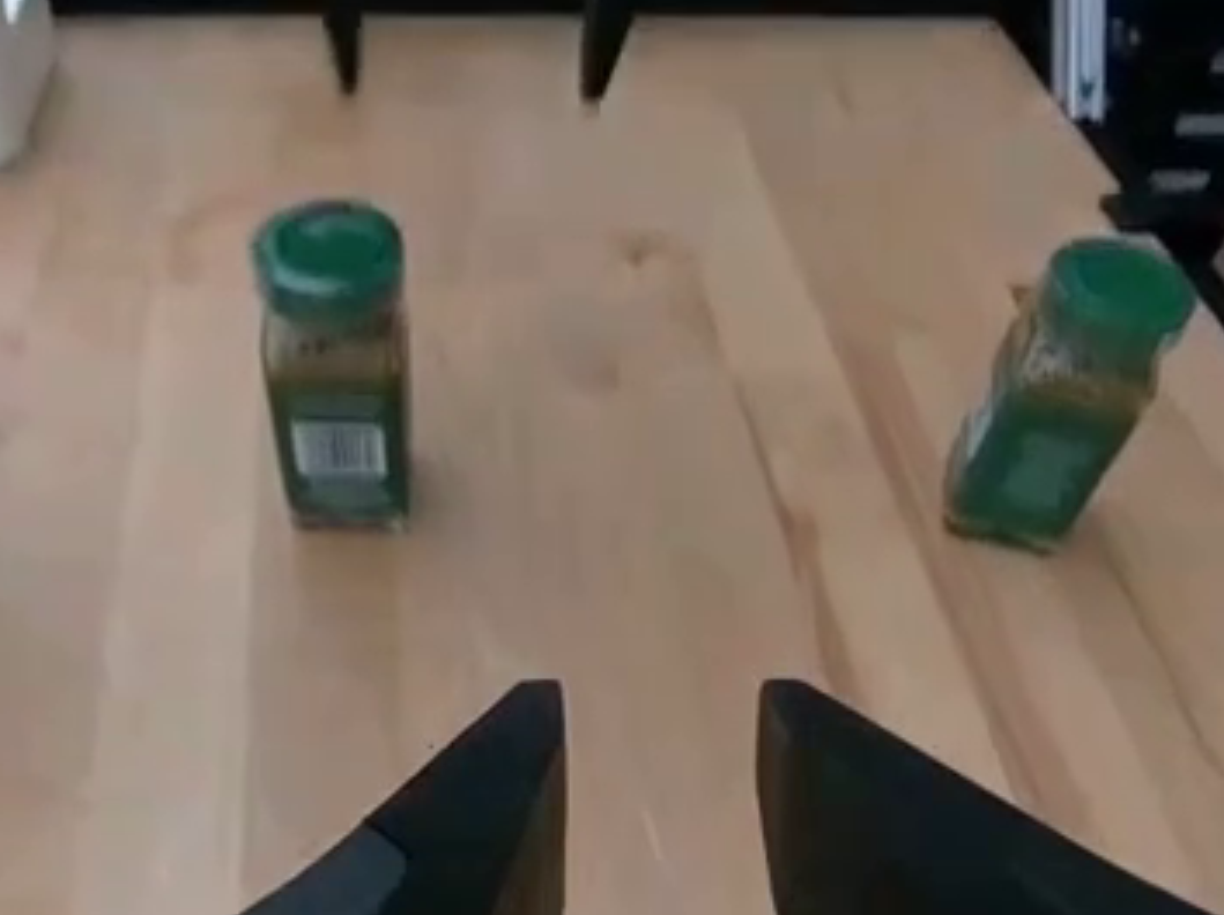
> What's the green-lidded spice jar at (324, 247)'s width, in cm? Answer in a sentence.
The green-lidded spice jar at (324, 247) is roughly 4.2 centimetres across.
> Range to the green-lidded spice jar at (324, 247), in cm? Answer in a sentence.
From the viewpoint of this photo, the green-lidded spice jar at (324, 247) is 32.4 centimetres away.
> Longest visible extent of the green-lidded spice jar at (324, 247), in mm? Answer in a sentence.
The length of the green-lidded spice jar at (324, 247) is about 108 millimetres.
